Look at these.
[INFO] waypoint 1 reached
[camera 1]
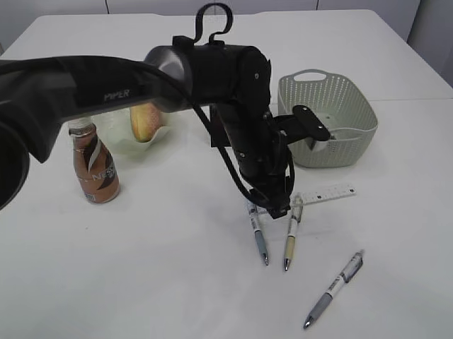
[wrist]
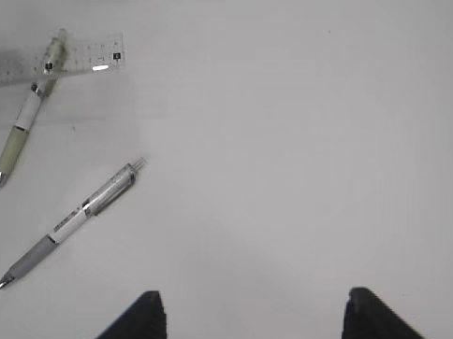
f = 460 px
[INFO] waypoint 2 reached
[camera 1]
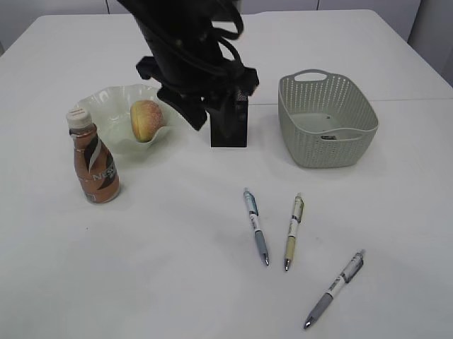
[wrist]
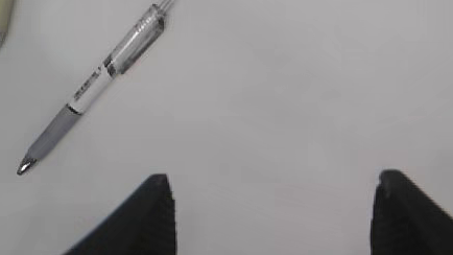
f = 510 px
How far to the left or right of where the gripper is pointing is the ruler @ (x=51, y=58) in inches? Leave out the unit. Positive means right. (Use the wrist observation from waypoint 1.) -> -6.6
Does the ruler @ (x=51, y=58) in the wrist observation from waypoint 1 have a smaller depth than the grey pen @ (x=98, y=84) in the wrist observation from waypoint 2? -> no
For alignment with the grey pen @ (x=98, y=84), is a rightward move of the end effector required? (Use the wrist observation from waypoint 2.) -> no
